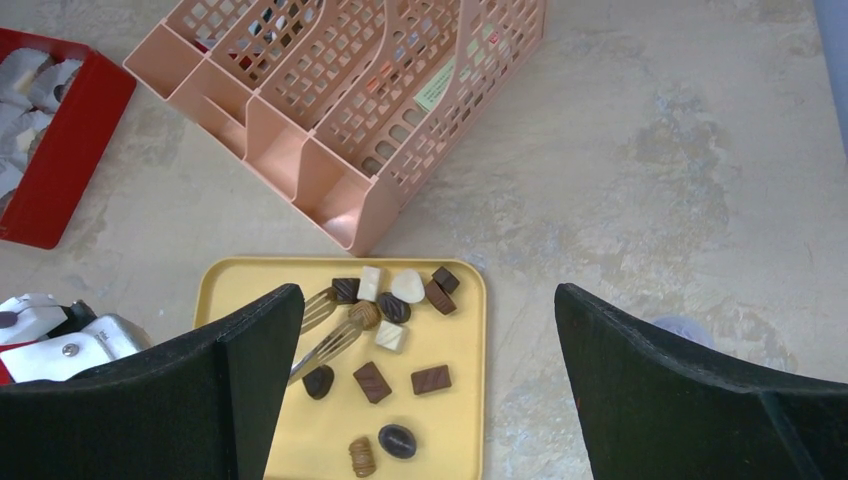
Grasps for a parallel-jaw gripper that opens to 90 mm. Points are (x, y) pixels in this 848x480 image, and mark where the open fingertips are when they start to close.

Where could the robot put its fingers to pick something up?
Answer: [[357, 395], [392, 368]]

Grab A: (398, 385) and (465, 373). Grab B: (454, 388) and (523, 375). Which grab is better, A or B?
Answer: A

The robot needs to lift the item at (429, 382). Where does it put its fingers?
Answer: [[426, 357], [439, 403]]

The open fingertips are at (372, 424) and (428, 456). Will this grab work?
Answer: Yes

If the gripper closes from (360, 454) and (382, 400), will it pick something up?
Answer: No

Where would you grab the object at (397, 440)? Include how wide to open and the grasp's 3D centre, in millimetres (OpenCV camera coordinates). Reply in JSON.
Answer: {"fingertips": [[383, 412], [417, 466]], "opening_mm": 56, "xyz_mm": [-30, 177, 399]}

